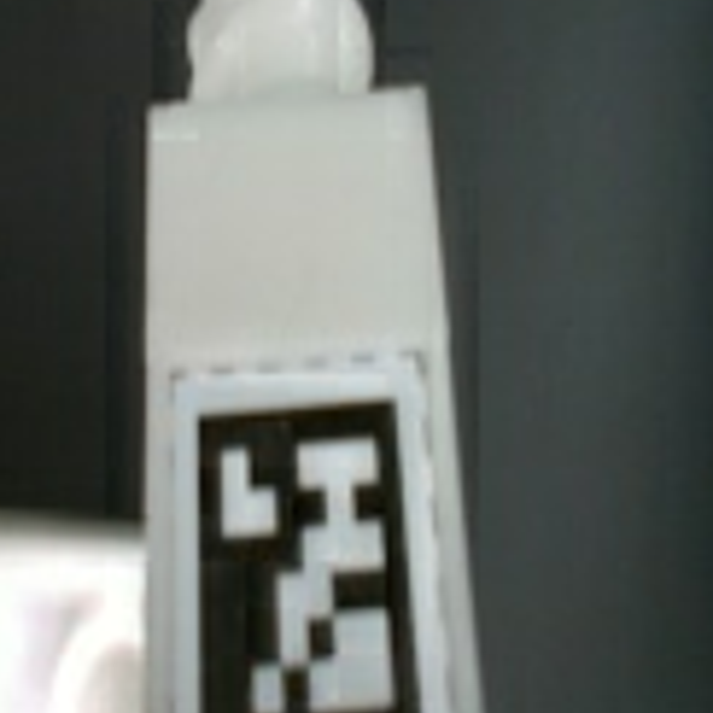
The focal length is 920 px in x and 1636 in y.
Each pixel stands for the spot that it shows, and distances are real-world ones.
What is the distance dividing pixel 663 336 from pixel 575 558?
4.5cm

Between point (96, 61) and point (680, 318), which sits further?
point (680, 318)

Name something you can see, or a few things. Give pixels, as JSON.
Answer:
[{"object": "leg", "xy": [306, 365]}]

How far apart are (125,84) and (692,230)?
164 millimetres

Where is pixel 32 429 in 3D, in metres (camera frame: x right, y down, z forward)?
(-0.087, 0.011, 0.239)

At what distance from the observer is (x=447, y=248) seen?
0.262 m

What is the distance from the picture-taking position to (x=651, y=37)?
27.9 centimetres

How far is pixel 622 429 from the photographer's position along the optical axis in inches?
10.75

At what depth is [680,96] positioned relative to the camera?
28.1 centimetres

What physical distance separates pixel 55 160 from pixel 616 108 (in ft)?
0.522

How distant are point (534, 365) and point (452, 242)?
1.19 inches

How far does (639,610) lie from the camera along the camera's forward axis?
0.893ft

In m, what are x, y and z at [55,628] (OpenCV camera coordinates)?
(-0.080, 0.041, 0.239)

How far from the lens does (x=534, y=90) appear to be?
27.0cm

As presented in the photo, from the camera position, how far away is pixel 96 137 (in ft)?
0.807

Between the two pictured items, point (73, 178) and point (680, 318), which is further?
point (680, 318)

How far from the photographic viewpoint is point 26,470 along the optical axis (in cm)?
23.8

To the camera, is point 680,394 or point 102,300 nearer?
point 102,300
